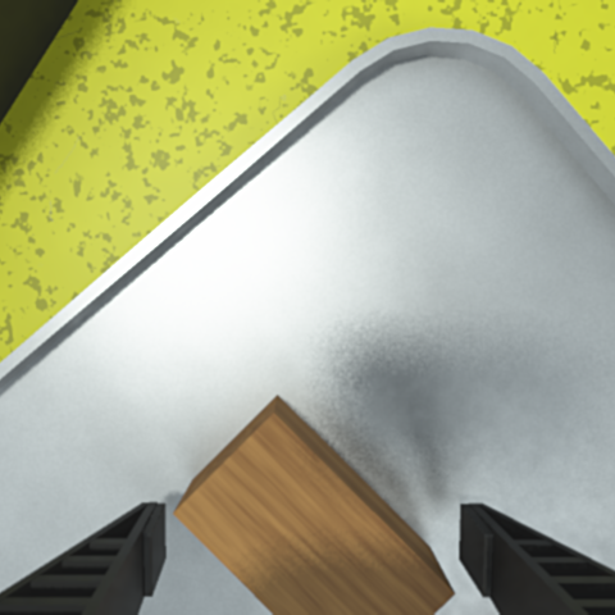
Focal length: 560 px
Compute the x-y correction (end-effector frame, no approach) needed to point the gripper at the block at <308, 527>. [inches]
0.1 inches left, then 0.2 inches up.
Before grasping the tray at <397, 341>, does the gripper need to go left?
A: No
B: Yes
A
In the end effector's frame, what displacement reaches the point at <78, 433>?
A: 2.4 inches left, then 0.7 inches up, then 0.7 inches forward
B: 2.4 inches right, then 0.7 inches up, then 0.7 inches forward
A
By how much should the gripper move forward to bring its tips level with the tray at <397, 341>? [inches]
0.6 inches.
